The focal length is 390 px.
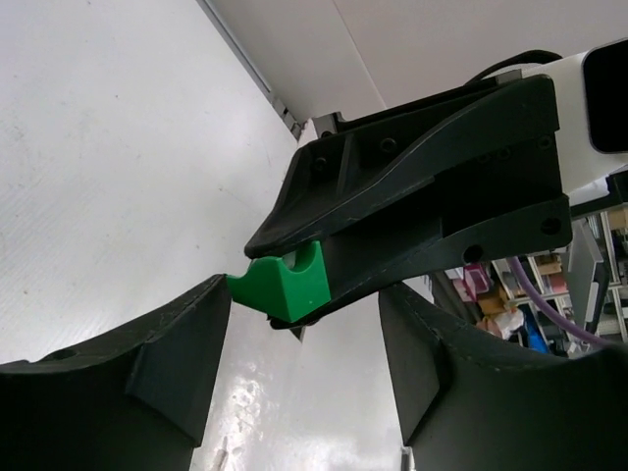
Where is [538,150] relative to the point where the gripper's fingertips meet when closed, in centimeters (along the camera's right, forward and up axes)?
(9.3, 0.1, 5.2)

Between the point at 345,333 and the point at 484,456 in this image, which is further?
the point at 345,333

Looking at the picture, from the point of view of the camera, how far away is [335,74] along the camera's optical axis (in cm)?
65.8

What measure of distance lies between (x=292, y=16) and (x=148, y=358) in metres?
0.646

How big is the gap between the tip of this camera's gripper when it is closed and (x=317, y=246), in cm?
4.1

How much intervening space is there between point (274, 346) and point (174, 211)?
0.204 meters

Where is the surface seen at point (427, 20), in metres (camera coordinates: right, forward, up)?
(0.168, 0.577, 0.335)

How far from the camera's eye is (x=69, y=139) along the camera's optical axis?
1.079 feet

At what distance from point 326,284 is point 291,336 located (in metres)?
0.417

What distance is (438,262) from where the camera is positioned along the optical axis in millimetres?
141

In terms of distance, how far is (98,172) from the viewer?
344mm

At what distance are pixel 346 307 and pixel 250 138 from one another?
318 millimetres

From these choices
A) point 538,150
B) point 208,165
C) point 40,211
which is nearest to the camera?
point 538,150

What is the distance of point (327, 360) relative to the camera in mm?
569

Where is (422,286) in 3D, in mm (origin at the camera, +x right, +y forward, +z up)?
(280, 1018, -119)

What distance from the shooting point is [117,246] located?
34.1 cm

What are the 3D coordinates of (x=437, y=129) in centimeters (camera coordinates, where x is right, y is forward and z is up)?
(4.2, 13.4, 3.9)

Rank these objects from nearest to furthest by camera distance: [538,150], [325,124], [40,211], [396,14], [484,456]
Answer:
[484,456], [538,150], [325,124], [40,211], [396,14]

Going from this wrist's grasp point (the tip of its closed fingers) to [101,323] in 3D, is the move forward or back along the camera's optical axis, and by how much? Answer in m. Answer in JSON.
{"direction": "forward", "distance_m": 0.163}

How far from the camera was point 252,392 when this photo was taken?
0.429 m

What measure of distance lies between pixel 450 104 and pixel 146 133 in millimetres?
346

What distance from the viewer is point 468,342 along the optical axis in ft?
0.262

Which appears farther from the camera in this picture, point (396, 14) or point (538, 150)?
point (396, 14)

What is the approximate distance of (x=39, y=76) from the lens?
12.67 inches

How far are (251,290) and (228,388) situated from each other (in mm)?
327

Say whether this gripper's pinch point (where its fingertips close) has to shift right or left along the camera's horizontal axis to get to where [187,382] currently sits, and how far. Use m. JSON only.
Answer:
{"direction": "left", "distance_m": 0.029}

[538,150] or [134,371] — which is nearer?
[134,371]
